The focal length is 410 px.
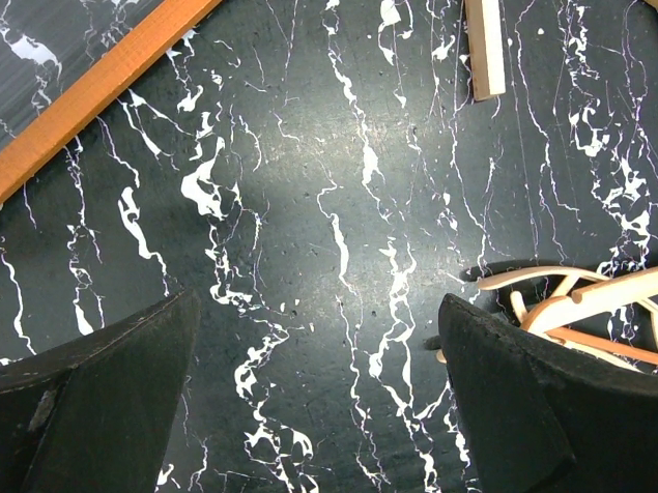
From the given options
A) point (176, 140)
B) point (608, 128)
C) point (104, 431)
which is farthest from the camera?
point (608, 128)

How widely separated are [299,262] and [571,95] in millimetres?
256

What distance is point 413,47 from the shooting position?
302 mm

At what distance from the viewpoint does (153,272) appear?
296 millimetres

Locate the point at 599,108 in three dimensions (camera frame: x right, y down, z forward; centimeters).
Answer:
(22.1, -11.3, 33.4)

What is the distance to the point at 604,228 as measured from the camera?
0.351m

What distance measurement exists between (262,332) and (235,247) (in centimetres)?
7.1

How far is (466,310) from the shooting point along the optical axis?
123 mm

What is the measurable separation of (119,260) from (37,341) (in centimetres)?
8.5

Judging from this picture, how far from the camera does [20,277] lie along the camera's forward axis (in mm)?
281

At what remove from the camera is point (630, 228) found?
1.165 ft

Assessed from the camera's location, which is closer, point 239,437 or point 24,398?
point 24,398

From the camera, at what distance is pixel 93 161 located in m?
0.278

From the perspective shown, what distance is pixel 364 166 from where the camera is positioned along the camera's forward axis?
310 mm

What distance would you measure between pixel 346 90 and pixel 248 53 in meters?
0.074

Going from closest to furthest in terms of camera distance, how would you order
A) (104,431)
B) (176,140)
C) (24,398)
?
(24,398), (104,431), (176,140)

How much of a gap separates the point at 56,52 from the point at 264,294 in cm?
21.6

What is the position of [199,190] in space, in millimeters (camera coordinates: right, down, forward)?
(-94, -41, 293)

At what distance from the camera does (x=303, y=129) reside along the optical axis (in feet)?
0.978

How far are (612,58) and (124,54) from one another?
1.202 feet

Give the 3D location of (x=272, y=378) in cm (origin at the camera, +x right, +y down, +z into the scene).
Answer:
(-4.6, 10.5, 32.3)

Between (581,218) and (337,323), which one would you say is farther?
(581,218)

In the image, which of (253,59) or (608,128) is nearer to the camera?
(253,59)
